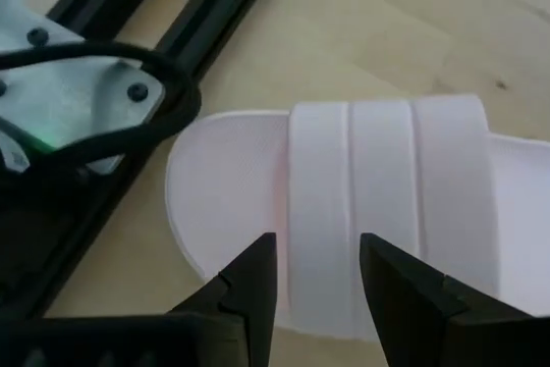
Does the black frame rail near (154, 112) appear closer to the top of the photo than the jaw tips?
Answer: yes
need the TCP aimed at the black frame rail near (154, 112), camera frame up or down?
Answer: up
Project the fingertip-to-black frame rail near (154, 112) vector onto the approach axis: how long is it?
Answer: ~5.6cm
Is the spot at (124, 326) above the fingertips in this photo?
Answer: no
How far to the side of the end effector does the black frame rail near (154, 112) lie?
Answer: left 7.2cm
